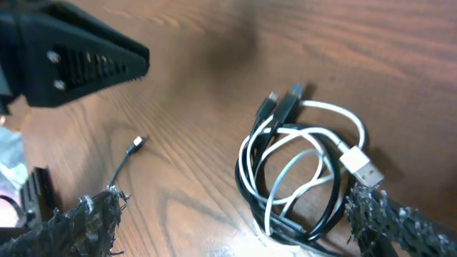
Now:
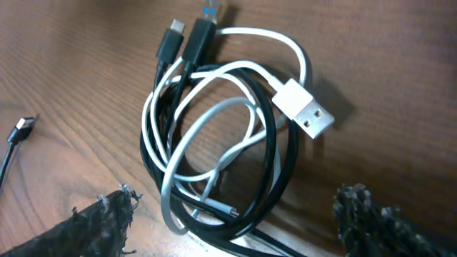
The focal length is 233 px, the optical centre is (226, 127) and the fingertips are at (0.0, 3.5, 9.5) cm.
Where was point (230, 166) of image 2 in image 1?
[300, 197]
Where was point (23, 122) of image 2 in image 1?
[140, 140]
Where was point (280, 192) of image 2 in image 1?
[337, 220]
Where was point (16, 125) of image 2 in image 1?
[133, 141]
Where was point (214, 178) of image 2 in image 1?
[290, 204]
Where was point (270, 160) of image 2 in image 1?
[334, 197]
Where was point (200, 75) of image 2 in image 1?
[285, 131]
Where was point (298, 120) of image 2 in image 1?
[358, 174]
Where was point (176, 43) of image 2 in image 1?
[271, 107]
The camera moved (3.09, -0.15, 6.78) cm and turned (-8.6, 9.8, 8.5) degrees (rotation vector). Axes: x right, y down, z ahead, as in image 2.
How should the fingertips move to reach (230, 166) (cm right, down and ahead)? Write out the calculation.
In image 1: (300, 197)
Lens distortion: small
Without the rotation = (300, 197) rotated by (8.6, -9.8, -8.5) degrees = (263, 150)
Shift in x = 263 - 230 = 33 px
Pixels from centre = 263 - 226 = 37 px
Depth = (focal length * move right - pixels from centre * move ahead) / shift = (233 * 3.09 - 37 * 6.78) / 33 = (719.97 - 250.86) / 33 = 469.11 / 33 = 14.2 cm
Right of the camera = (x - centre x) * depth / focal length = (230 - 226) * 14.2 / 233 = 0.2 cm
Down from the camera = (y - centre y) * depth / focal length = (166 - 127) * 14.2 / 233 = 2.4 cm
From the fingertips = (right, down, depth) - fingertips = (0.2, 2.4, 14.2) - (0.0, 3.5, 9.5) = (0.2, -1.1, 4.7) cm
Would closing now pinch that exact spot? no
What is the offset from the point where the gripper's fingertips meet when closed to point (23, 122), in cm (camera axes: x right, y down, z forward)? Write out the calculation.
In image 1: (140, 140)
Lens distortion: small
Without the rotation = (140, 140) rotated by (8.6, -9.8, -8.5) degrees = (92, 121)
Shift in x = 92 - 23 = 69 px
Pixels from centre = 92 - 226 = -134 px
Depth = (focal length * move right - pixels from centre * move ahead) / shift = (233 * 3.09 - (-134) * 6.78) / 69 = (719.97 - (-908.52)) / 69 = 1628.49 / 69 = 23.6 cm
Right of the camera ~ -20.9 cm
Down from the camera ~ -0.5 cm
From the fingertips = (right, down, depth) - fingertips = (-20.9, -0.5, 23.6) - (0.0, 3.5, 9.5) = (-20.9, -4.0, 14.1) cm
Would closing now pinch that exact spot? no
